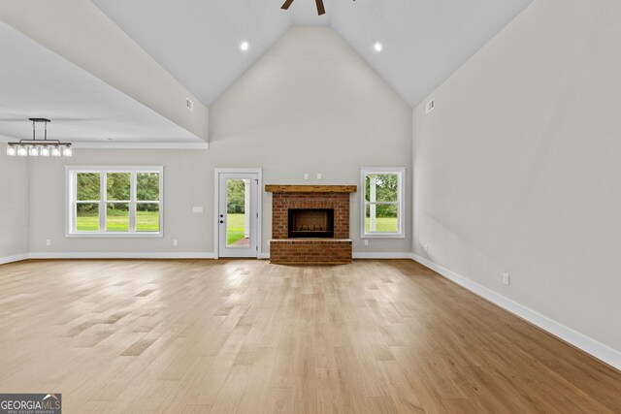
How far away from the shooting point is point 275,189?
24.8 ft

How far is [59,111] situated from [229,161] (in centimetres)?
331

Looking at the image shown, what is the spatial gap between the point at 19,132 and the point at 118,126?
7.09 feet

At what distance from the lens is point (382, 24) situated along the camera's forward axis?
6.08 m

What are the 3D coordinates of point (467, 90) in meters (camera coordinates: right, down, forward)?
(2.37, -1.76, 5.20)

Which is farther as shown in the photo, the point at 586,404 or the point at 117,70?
the point at 117,70

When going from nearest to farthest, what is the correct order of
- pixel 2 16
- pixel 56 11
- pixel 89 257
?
pixel 2 16
pixel 56 11
pixel 89 257

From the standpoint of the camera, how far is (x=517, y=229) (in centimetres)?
392

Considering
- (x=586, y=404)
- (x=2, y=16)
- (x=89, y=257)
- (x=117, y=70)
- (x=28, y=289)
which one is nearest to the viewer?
(x=586, y=404)

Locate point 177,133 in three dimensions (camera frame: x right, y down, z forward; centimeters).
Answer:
(-257, -142, 662)

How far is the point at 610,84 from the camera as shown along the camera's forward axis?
275 cm

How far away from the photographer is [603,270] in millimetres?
2779

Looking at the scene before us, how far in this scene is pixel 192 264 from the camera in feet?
23.3

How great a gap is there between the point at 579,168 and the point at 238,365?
335 centimetres

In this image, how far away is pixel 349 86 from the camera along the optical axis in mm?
7797

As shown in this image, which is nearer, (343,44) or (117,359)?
(117,359)

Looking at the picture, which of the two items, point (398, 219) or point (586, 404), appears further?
point (398, 219)

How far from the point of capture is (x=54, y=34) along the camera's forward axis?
3.06 metres

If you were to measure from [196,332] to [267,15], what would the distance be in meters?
5.90

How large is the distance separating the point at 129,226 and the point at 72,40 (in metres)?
5.18

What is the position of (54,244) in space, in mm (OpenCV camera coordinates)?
(-5676, 840, 7621)

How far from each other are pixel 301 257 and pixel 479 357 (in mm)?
4719

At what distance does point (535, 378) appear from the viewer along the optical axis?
2436mm
